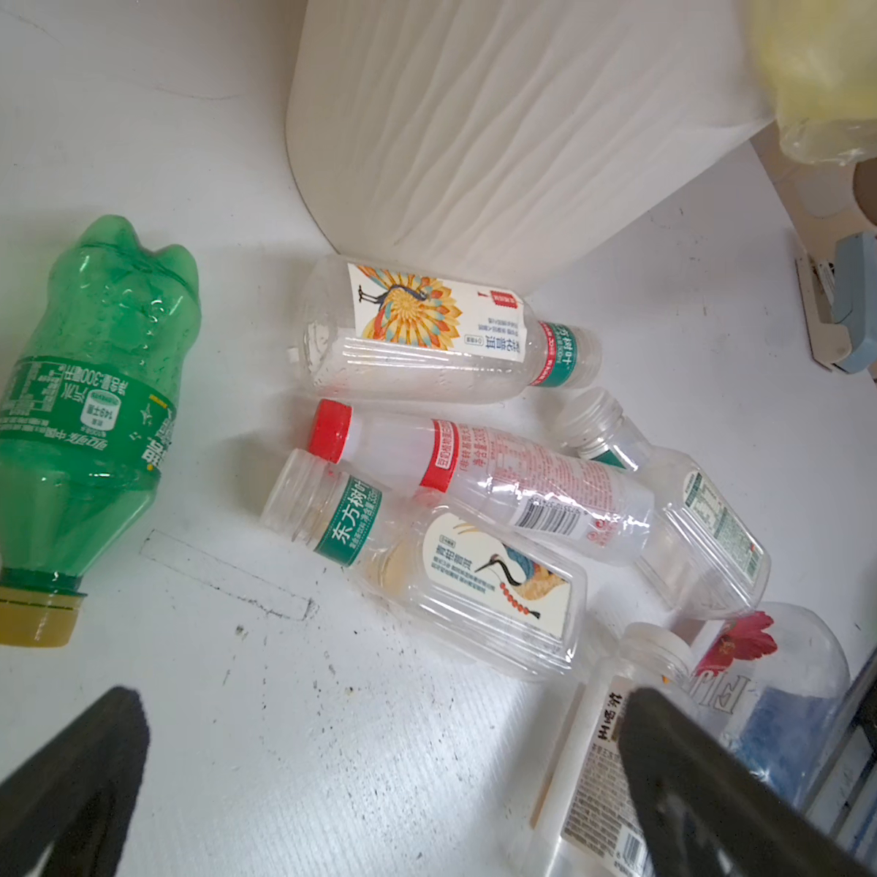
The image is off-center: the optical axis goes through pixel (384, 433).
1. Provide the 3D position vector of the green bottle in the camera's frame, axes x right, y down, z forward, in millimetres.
(-108, -9, 178)
